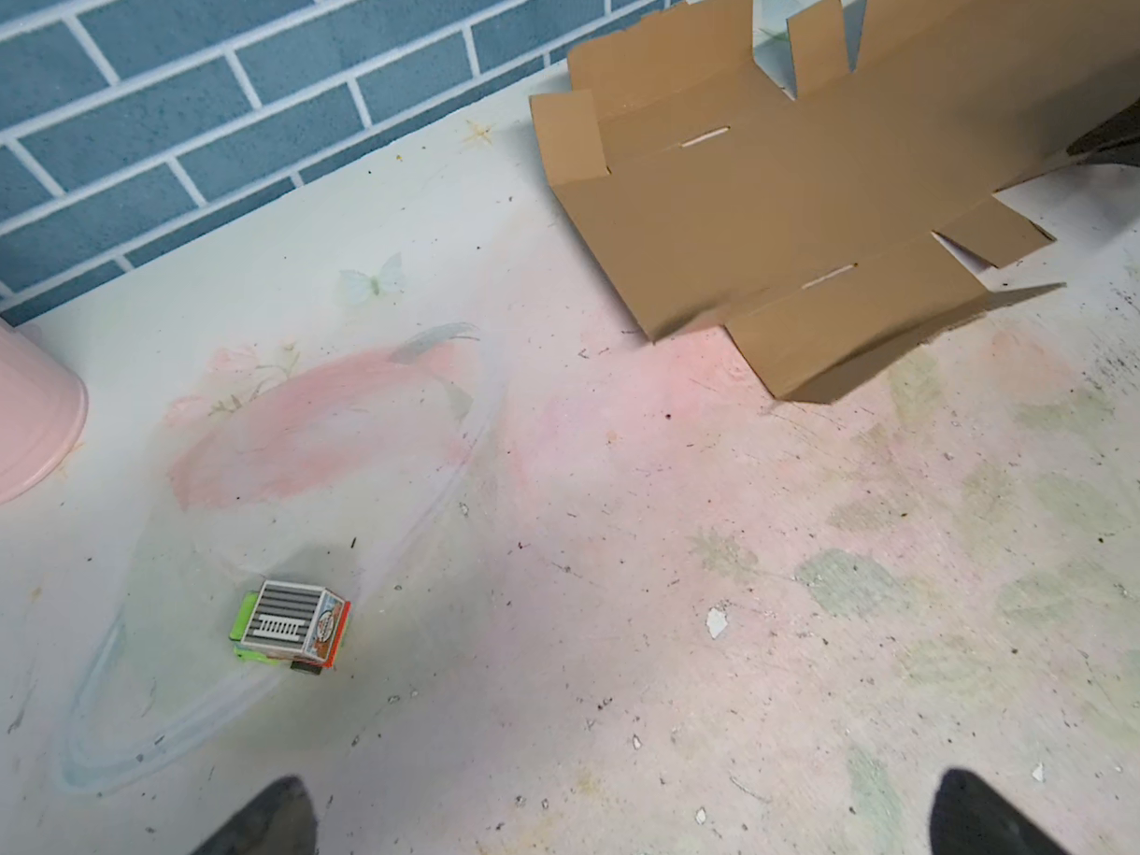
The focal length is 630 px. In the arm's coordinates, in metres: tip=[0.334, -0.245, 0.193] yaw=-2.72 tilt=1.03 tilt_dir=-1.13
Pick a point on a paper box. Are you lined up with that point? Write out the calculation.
Paper box: pixel (768, 215)
Going straight down, the gripper lands at: (624, 840)
Gap right in the image ≈ 0.100 m
Gap up in the image ≈ 0.326 m
Image right, in the arm's axes = (cos(yaw), sin(yaw)) = (cos(-2.72), sin(-2.72)) = (-0.912, -0.409)
Image up, in the arm's axes = (-sin(yaw), cos(yaw)) = (0.409, -0.912)
Move = gap right * image right + gap up * image up = 0.100 * (-0.912, -0.409) + 0.326 * (0.409, -0.912) = (0.042, -0.338) m
Goal = tip + move = (0.334, -0.245) + (0.042, -0.338) = (0.376, -0.583) m
Distance to move = sqrt(0.042^2 + (-0.338)^2) = 0.341 m
Lined up (within 0.02 m)? 0.341 >= 0.02, so no
